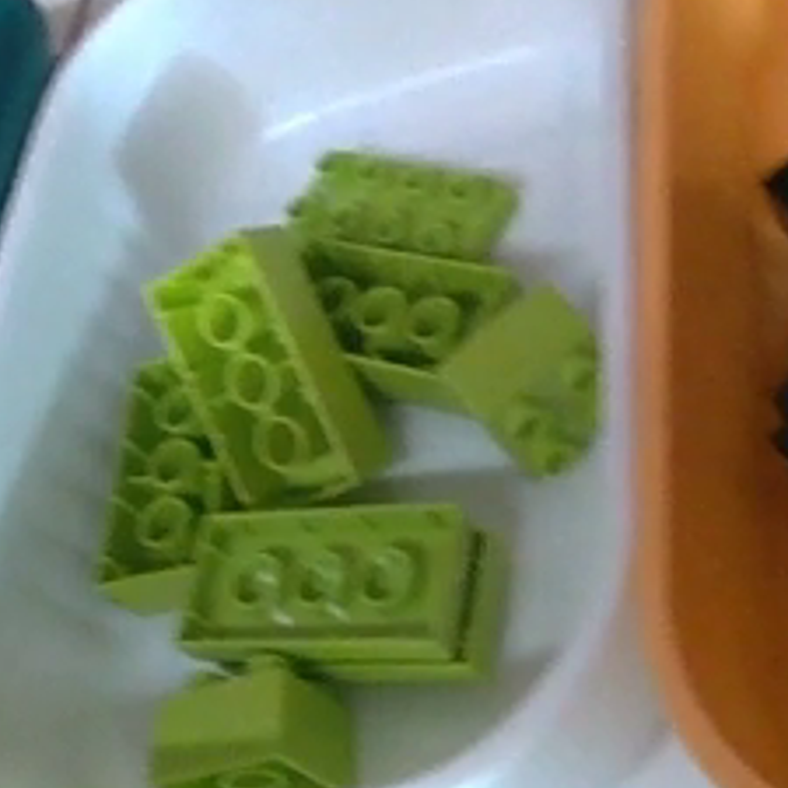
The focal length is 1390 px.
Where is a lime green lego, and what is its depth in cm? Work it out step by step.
Location: (267, 737)
Edges: (151, 741), (350, 720)
Size in pixels = √((350 − 151)² + (741 − 720)²) = 200 px
Actual size ≈ 4.1 cm
Depth = focal length × actual size ÷ size in pixels = 1390 × 4.1 ÷ 200 = 28.5 cm
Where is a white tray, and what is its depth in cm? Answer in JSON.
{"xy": [439, 19], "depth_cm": 37.6}
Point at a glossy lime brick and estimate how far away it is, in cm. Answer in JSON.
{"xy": [369, 197], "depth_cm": 37.4}
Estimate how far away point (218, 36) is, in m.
0.385
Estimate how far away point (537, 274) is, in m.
0.351
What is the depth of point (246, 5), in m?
0.379
